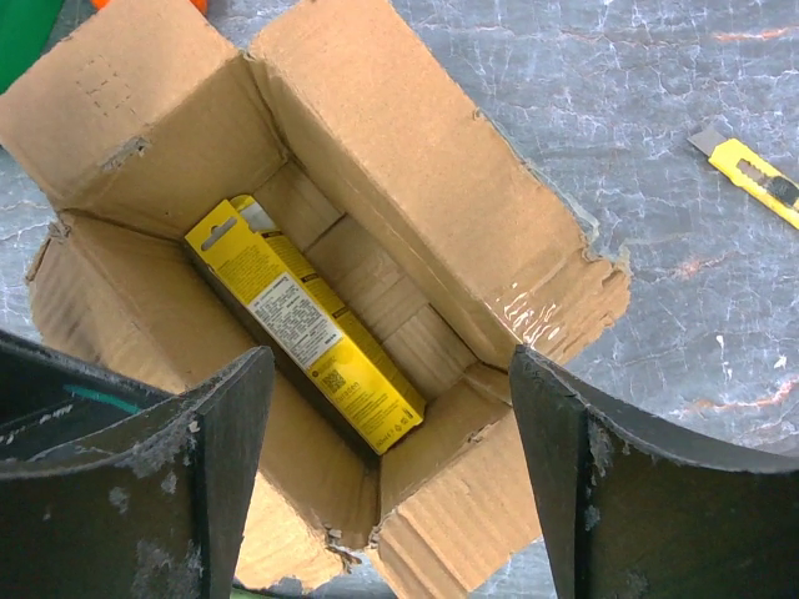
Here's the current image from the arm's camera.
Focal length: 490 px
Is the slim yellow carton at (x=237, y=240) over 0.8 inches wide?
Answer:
Yep
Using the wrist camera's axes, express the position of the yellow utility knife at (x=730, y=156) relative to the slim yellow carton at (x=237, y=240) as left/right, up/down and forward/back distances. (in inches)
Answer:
right: 13.2, up: 2.5, forward: 1.4
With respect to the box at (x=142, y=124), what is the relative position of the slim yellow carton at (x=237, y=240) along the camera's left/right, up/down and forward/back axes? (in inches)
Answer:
right: 0.3, down: 1.5, forward: 3.9
